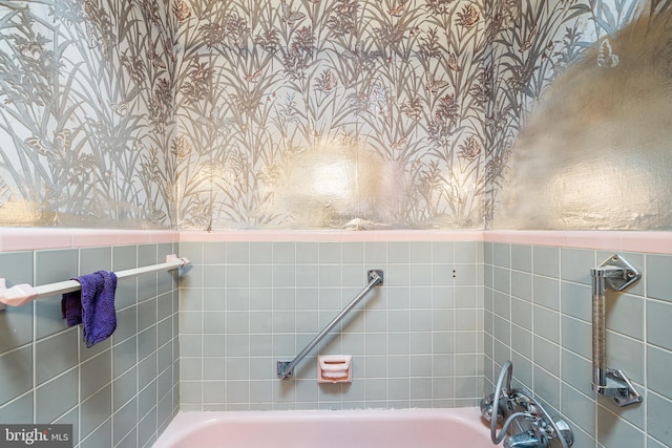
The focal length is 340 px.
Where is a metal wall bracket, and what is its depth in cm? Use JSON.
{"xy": [601, 372], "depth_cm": 97.8}
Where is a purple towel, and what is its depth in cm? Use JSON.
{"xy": [92, 305], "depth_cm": 97.4}
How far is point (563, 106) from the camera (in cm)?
121.8
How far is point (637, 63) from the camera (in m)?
0.98
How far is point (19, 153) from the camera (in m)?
0.91
